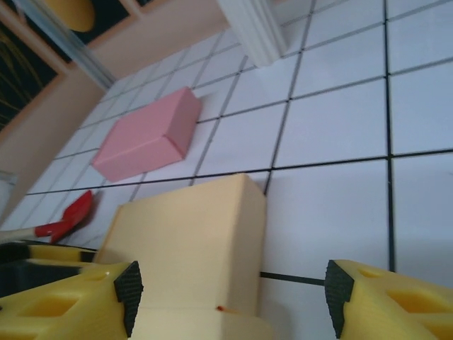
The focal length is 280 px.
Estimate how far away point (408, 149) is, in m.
0.207
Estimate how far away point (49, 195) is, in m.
0.538
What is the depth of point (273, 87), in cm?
35.5
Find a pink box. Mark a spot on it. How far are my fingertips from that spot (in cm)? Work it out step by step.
Where the fingertips would meet: pixel (232, 276), depth ≈ 9.3 cm
Pink box: pixel (151, 138), depth ≈ 35.1 cm
Forward = object depth - fingertip depth = 35.1 - 9.3 = 25.8 cm
Right of the fingertips ≈ -9.5 cm
Down from the fingertips ≈ -7.8 cm
Total distance = sqrt(forward^2 + right^2 + down^2) = sqrt(25.8^2 + (-9.5)^2 + (-7.8)^2) = 28.6 cm
